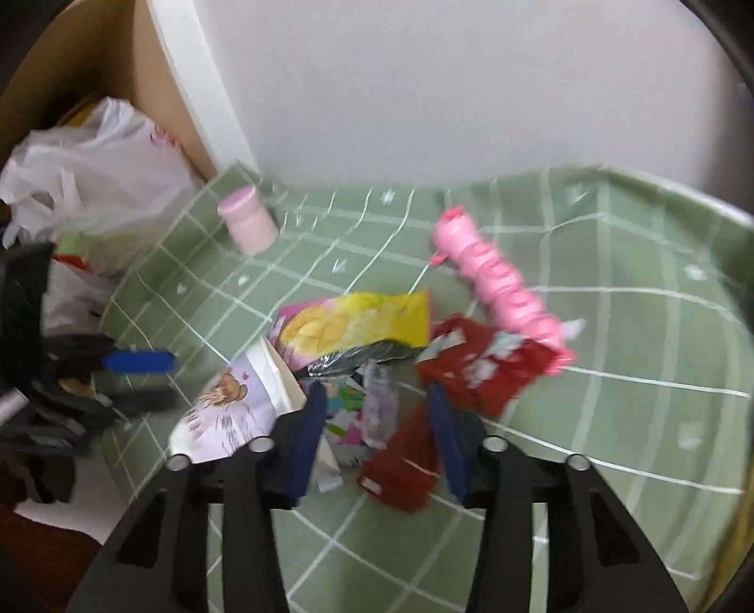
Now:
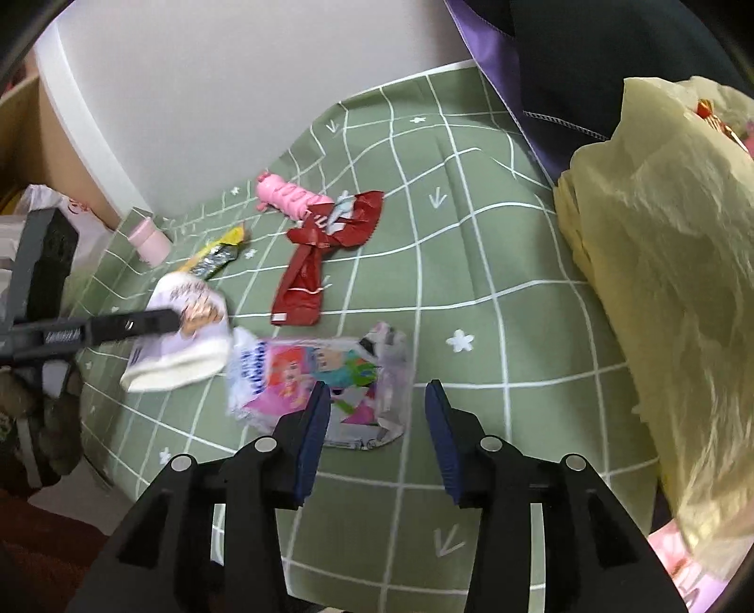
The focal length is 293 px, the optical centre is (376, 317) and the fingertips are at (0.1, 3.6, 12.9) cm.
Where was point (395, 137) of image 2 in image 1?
[674, 296]
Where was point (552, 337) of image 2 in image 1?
out of view
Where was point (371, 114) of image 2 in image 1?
[635, 212]
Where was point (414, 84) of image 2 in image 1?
[702, 211]
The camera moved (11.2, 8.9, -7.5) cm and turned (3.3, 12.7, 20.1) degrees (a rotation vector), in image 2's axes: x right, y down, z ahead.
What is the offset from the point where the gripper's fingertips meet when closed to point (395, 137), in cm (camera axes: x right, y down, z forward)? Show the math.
In image 1: (674, 296)
Lens distortion: too large to triangulate
Depth ~ 20.5 cm
Right of the camera ~ 1.5 cm
Down from the camera ~ -14.6 cm
Offset = (right, down, depth) - fingertips = (1.5, -14.6, 20.5) - (0.1, 3.6, 12.9) = (1.4, -18.2, 7.6) cm
Between the fingers? no
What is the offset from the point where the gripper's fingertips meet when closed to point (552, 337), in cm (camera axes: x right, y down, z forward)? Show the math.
In image 1: out of view, so can't triangulate
Depth ~ 12.4 cm
Right of the camera ~ 8.6 cm
Down from the camera ~ 1.0 cm
Offset = (right, down, depth) - fingertips = (8.6, 1.0, 12.4) - (0.1, 3.6, 12.9) = (8.5, -2.6, -0.5) cm
Between the fingers? no
